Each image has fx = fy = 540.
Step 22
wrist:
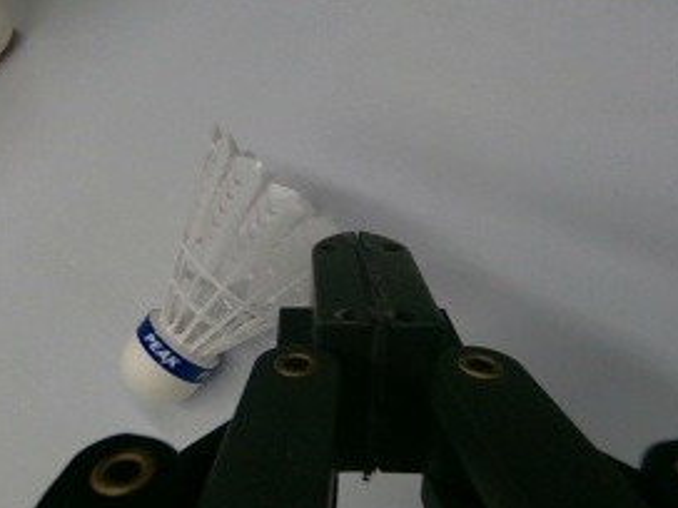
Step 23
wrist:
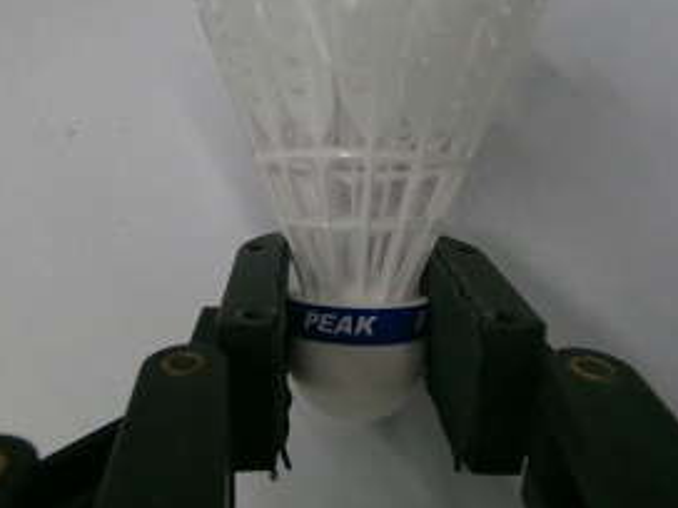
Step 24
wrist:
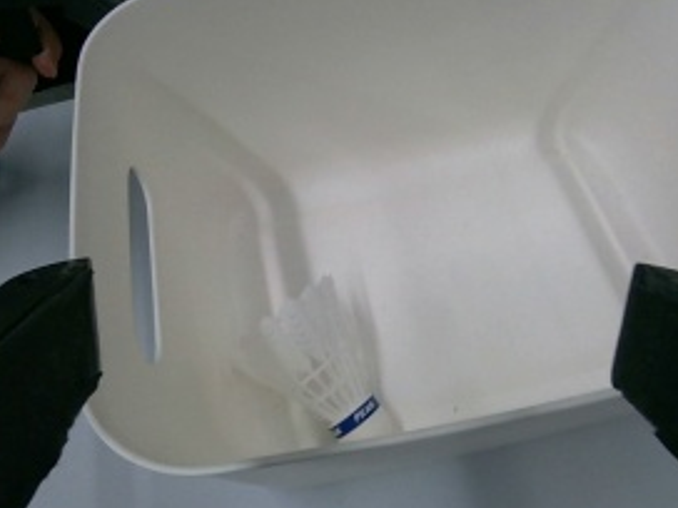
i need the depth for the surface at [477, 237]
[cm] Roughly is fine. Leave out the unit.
31
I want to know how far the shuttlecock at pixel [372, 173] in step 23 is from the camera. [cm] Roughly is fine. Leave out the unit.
8
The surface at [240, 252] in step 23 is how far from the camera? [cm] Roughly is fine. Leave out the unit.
9
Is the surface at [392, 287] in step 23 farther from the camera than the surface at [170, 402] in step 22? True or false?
false
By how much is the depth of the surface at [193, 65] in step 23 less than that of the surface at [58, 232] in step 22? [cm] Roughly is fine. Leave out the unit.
9
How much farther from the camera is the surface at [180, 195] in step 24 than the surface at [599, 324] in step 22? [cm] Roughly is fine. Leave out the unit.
11
